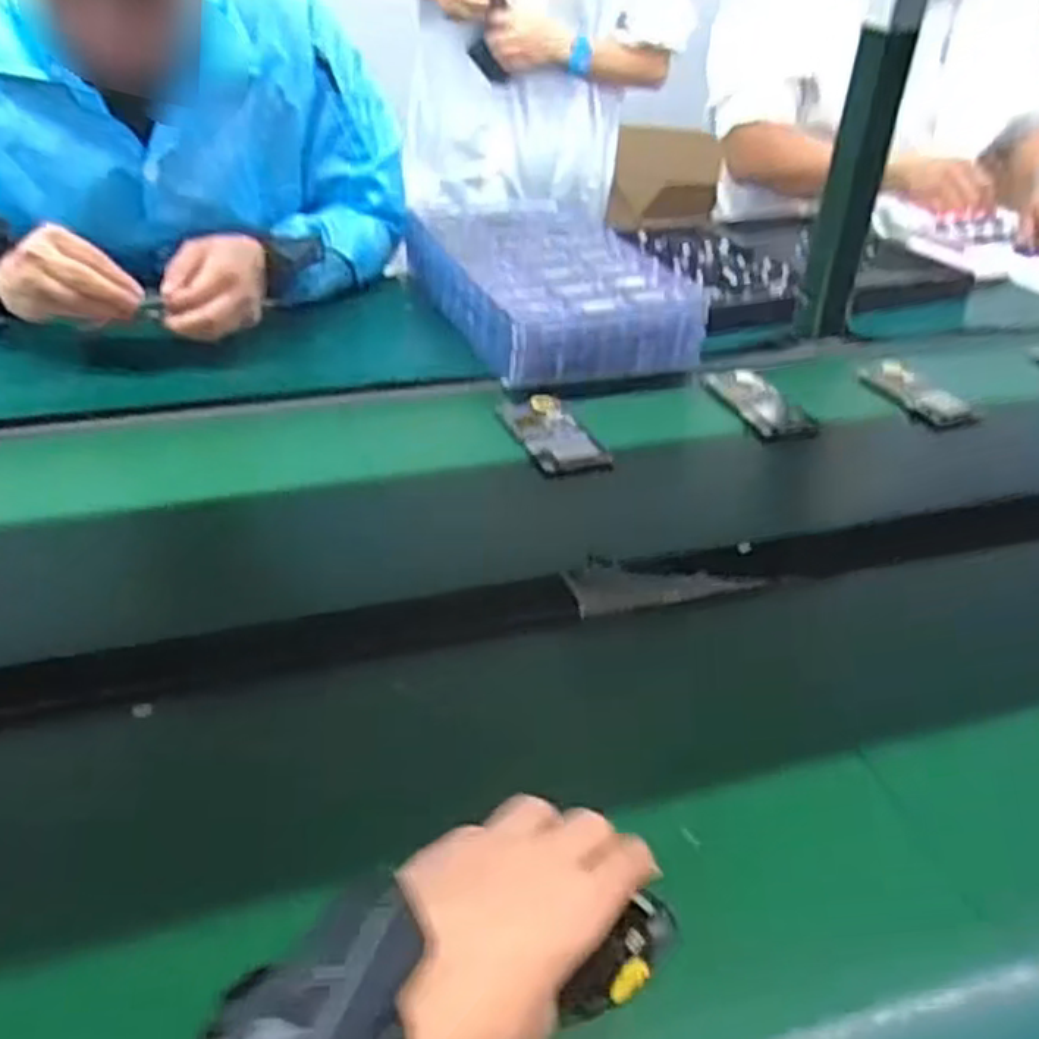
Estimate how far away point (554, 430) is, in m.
0.887
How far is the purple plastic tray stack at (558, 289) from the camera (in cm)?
110.8
